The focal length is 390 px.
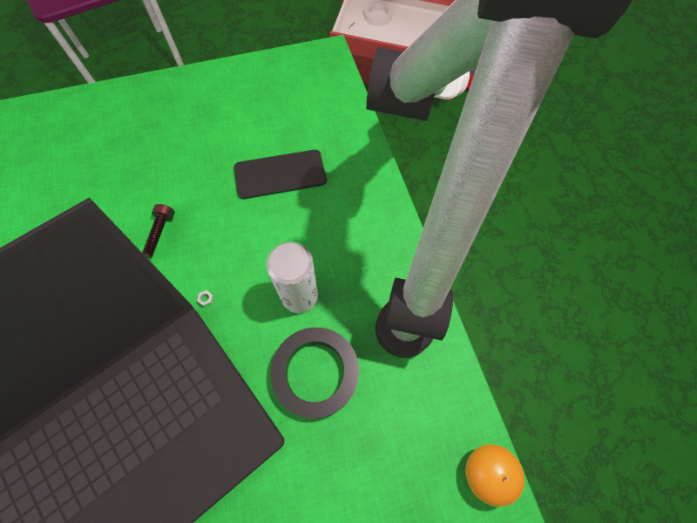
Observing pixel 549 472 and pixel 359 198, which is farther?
pixel 549 472

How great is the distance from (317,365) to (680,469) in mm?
1512

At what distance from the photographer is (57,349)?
45.9 cm

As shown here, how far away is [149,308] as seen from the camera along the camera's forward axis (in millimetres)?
504

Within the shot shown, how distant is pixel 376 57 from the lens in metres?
0.381

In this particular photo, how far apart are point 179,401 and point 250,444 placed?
10.8 centimetres

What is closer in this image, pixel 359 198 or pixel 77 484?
pixel 77 484

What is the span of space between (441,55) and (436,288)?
20.1 cm

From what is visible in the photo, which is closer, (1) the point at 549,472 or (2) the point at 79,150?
(2) the point at 79,150

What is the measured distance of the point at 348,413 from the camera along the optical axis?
51.2 centimetres

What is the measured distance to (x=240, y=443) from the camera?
1.592ft

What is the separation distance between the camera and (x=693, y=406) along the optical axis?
1.404 meters

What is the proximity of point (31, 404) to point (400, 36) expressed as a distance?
5.294ft

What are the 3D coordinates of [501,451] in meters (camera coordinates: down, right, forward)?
(0.219, 0.177, 0.456)

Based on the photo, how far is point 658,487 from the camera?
130.4cm

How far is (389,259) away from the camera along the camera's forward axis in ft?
1.957

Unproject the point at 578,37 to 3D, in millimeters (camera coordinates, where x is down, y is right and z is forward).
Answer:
(-1195, 1232, 2105)
